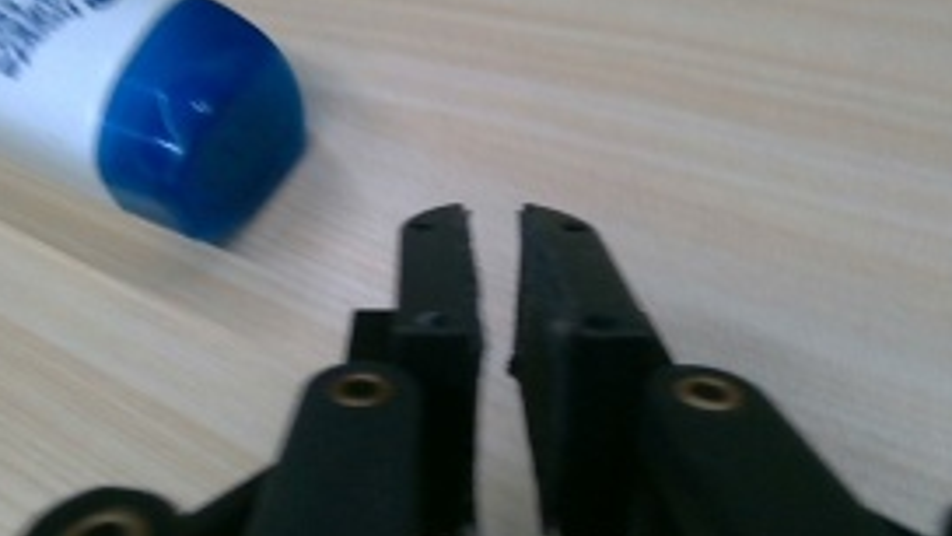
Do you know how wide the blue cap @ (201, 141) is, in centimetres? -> 3.9 cm.
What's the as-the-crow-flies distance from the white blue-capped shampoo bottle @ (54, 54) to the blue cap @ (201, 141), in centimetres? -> 4.0 cm.
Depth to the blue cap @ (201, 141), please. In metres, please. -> 0.144 m.
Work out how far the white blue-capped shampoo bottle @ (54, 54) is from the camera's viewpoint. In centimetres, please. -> 15.5 cm.
